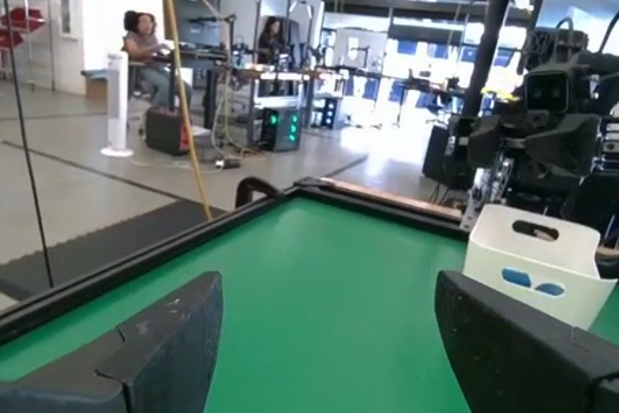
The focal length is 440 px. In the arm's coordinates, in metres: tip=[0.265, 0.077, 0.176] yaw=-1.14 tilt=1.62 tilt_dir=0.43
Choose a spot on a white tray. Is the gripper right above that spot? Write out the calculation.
White tray: pixel (536, 262)
Where the gripper would land: below the picture
Error right in the picture ≈ 0.242 m
Error up in the picture ≈ 0.297 m
Picture right, in the arm's axes = (cos(yaw), sin(yaw)) = (cos(-1.14), sin(-1.14)) = (0.418, -0.909)
Picture up, in the arm's axes = (-sin(yaw), cos(yaw)) = (0.909, 0.418)
Move = error right × picture right + error up × picture up = 0.242 × (0.418, -0.909) + 0.297 × (0.909, 0.418) = (0.371, -0.096) m
New position = tip + move = (0.265, 0.077) + (0.371, -0.096) = (0.636, -0.019) m
Length of the move = √(0.371² + (-0.096)²) = 0.383 m
Lined up (within 0.02 m)? 0.383 ≥ 0.02, so no
